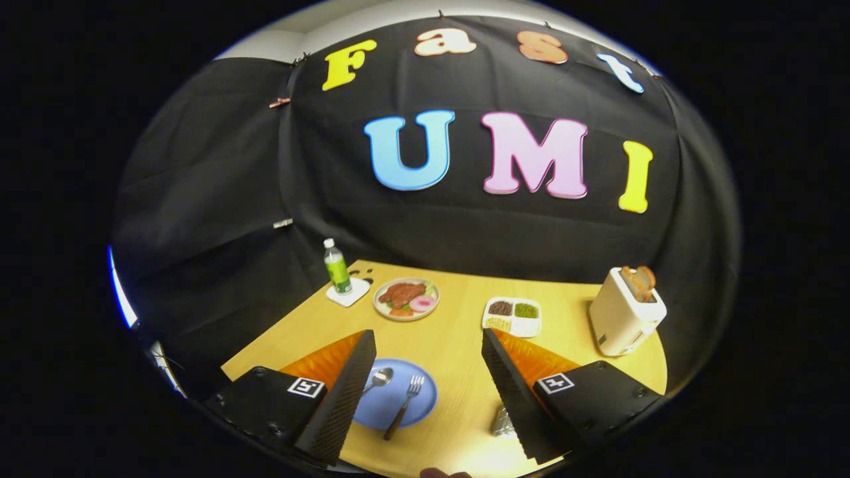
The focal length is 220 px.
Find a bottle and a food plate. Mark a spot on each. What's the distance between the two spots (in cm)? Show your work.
Bottle: at (335, 263), depth ~ 63.8 cm
Food plate: at (417, 307), depth ~ 60.8 cm
Offset across the image ~ 29.9 cm
Depth offset = 63.8 - 60.8 = 3.0 cm
Distance = sqrt(offset across the image**2 + depth offset**2) = sqrt(29.9**2 + 3.0**2) = 30.1 cm
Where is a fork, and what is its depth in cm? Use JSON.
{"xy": [417, 379], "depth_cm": 36.4}
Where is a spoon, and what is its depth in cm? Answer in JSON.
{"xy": [382, 377], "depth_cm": 36.7}
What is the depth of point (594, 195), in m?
0.567
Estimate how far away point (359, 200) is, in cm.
84.4
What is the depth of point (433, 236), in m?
0.817
